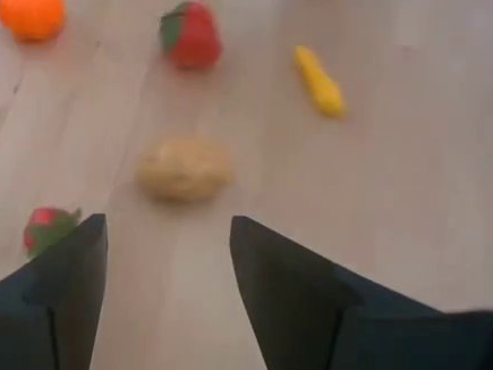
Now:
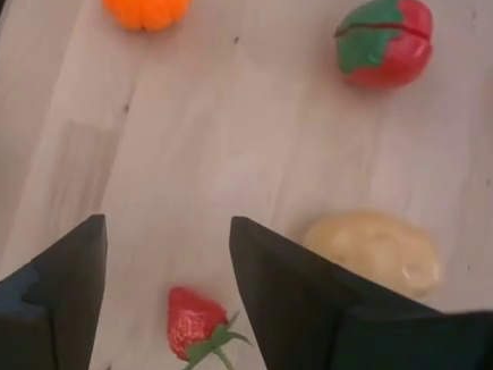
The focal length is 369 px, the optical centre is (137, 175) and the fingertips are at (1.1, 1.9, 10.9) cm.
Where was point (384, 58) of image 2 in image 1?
[182, 37]
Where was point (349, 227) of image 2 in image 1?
[169, 146]
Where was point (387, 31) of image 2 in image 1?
[178, 18]
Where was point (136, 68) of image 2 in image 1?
[25, 64]
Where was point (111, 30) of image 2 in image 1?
[9, 40]
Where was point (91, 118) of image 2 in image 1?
out of view
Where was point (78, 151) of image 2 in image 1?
out of view
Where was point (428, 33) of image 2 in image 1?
[209, 21]
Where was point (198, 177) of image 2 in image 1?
[66, 137]
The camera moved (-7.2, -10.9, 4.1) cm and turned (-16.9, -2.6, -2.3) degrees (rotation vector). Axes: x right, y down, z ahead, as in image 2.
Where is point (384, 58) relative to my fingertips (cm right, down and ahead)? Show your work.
In image 1: (182, 37)
Lens distortion: small
Corrected for the turn = (182, 37) rotated by (16.9, 2.6, 2.3) degrees = (218, -106)
Parallax in x = 218 - 384 = -166 px
Pixels from centre = 218 - 137 = 81 px
Depth = (focal length · move right - pixels from centre · move ahead) / parallax = (369 · (-7.2) - 81 · 4.1) / (-166) = (-2656.8 - 332.1) / (-166) = -2988.9 / (-166) = 18.0 cm
Right of the camera ≈ 12.2 cm
Down from the camera ≈ -5.8 cm
From the fingertips = (right, down, depth) - fingertips = (12.2, -5.8, 18.0) - (1.1, 1.9, 10.9) = (11.1, -7.7, 7.1) cm
Is that point where the fingertips would close? no
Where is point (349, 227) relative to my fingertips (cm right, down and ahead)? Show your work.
In image 1: (169, 146)
Lens distortion: small
Corrected for the turn = (169, 146) rotated by (16.9, 2.6, 2.3) degrees = (192, 32)
Parallax in y = 32 - 227 = -195 px
Pixels from centre = 32 - 175 = -143 px
Depth = (focal length · move down - pixels from centre · move ahead) / parallax = (369 · (-10.9) - (-143) · 4.1) / (-195) = (-4022.1 - (-586.3)) / (-195) = -3435.8 / (-195) = 17.6 cm
Right of the camera = (x - centre x) · depth / focal length = (349 - 137) · 17.6 / 369 = 10.1 cm
Down from the camera = (y - centre y) · depth / focal length = (227 - 175) · 17.6 / 369 = 2.5 cm
From the fingertips = (right, down, depth) - fingertips = (10.1, 2.5, 17.6) - (1.1, 1.9, 10.9) = (9.0, 0.6, 6.7) cm
Is that point where the fingertips would close? no
